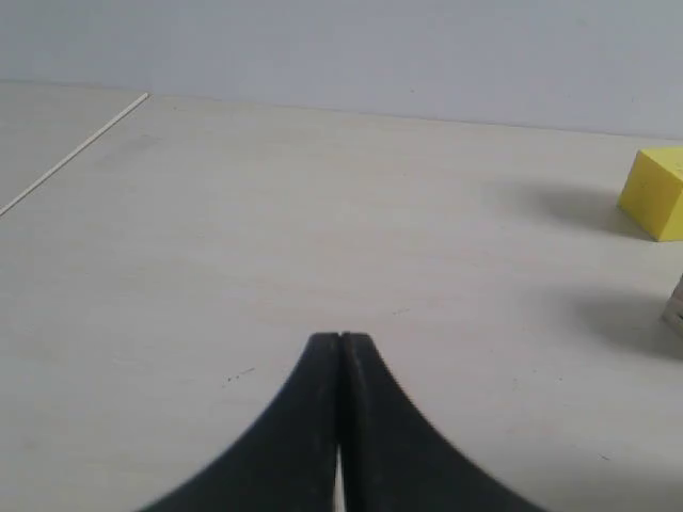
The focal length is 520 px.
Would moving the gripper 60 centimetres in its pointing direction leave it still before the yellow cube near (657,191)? no
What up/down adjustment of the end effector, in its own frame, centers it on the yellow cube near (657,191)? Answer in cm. You'd move 6 centimetres down.
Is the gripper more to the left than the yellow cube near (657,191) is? yes
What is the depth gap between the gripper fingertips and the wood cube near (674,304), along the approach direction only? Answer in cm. Still 23 centimetres.
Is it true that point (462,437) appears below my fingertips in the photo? Yes.
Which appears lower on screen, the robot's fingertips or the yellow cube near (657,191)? The robot's fingertips are lower in the camera image.
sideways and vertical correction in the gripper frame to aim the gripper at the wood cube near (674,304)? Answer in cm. The gripper should go 23 centimetres to the right and 11 centimetres down.
